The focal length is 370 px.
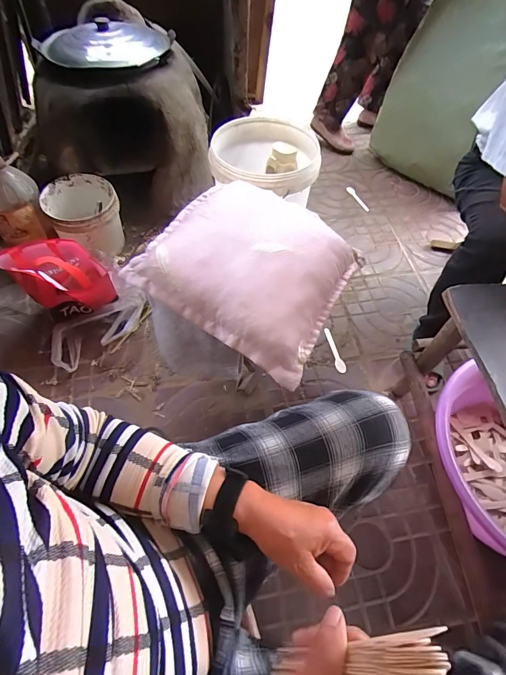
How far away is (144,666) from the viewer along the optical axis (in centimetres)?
27.2

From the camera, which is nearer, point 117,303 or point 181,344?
point 181,344

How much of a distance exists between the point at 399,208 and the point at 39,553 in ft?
5.49

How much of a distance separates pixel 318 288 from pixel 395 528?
0.58m

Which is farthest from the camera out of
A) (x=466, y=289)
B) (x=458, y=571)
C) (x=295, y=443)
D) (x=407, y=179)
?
(x=407, y=179)

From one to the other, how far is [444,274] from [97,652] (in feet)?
3.17

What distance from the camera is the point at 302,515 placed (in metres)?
0.37

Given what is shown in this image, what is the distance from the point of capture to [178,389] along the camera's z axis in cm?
101.8

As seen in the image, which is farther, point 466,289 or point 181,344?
point 181,344

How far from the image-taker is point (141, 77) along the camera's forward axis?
1030 mm

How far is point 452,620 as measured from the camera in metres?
0.77

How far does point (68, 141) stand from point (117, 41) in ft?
1.00

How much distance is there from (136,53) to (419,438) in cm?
132.9

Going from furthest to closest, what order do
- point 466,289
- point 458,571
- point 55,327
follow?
point 55,327
point 458,571
point 466,289

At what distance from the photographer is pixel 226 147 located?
1160 millimetres

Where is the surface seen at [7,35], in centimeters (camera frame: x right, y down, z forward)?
(-80.5, -99.0, 121.6)

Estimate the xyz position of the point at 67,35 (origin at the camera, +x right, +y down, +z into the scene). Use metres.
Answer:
(-0.521, -0.848, 1.042)

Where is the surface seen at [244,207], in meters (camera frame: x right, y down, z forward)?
(-0.019, -0.292, 0.833)

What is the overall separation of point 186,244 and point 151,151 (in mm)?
565

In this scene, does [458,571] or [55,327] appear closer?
[458,571]

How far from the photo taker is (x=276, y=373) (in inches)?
27.72

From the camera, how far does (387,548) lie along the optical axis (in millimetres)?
836

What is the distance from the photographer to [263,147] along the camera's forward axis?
1.16 metres
